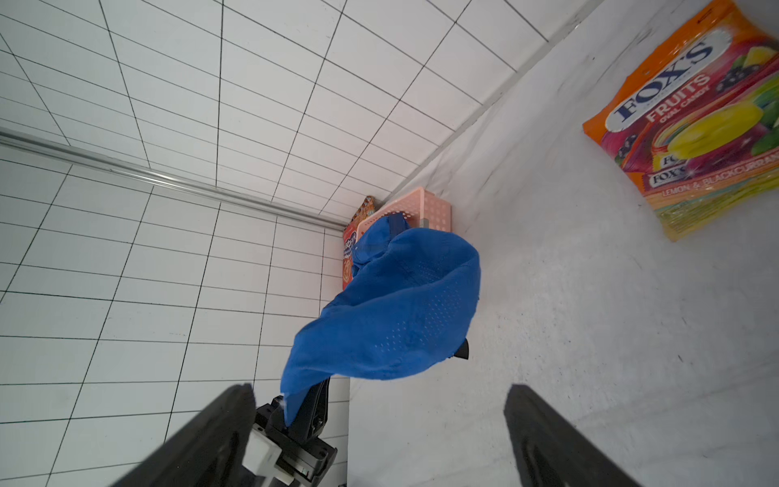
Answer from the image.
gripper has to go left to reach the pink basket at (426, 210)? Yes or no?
no
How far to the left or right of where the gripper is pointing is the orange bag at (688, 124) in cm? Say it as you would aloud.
right by twenty-eight centimetres
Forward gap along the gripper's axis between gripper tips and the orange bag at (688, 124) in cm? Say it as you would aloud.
twenty-one centimetres
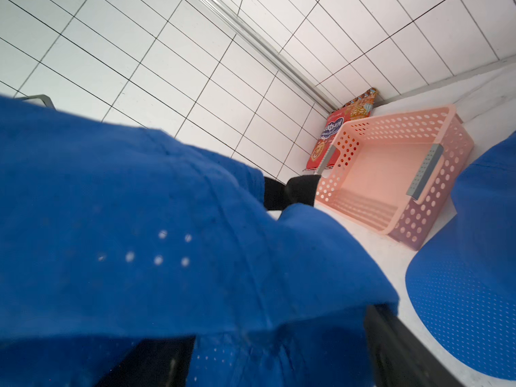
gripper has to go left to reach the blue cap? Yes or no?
no
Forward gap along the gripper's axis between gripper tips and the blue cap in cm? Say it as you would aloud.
ten centimetres
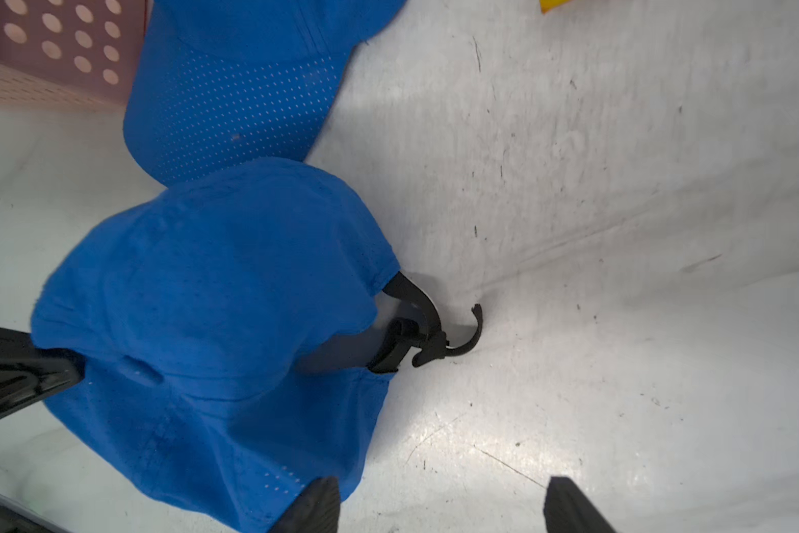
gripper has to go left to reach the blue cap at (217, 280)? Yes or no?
yes
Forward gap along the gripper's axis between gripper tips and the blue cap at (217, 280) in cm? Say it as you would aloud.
four centimetres
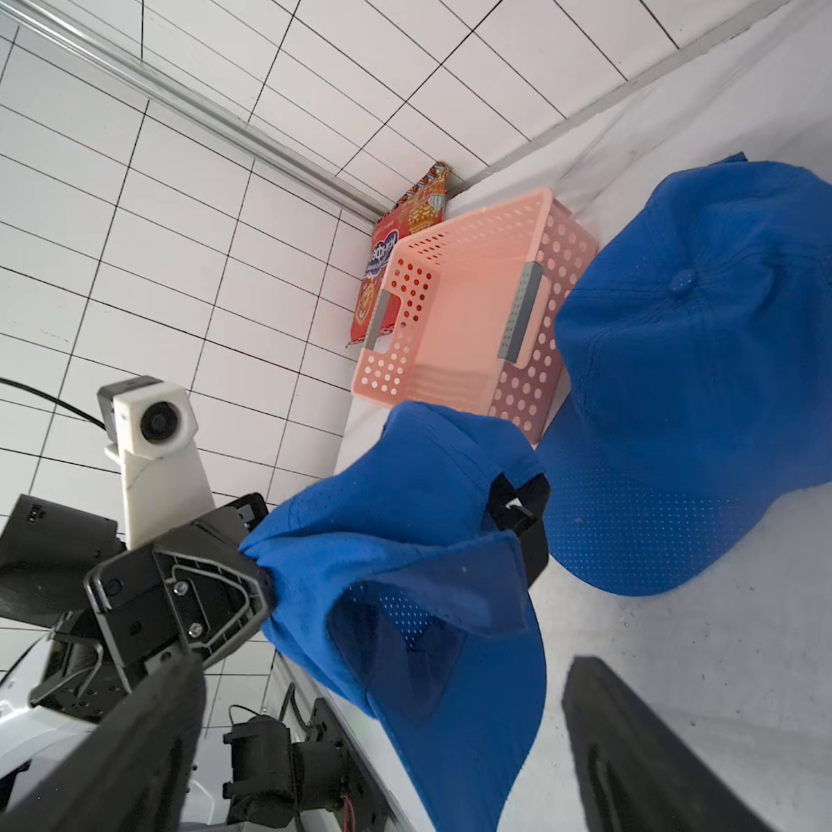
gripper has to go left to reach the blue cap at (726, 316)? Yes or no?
no
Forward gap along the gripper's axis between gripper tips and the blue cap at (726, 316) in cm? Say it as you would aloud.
eighteen centimetres
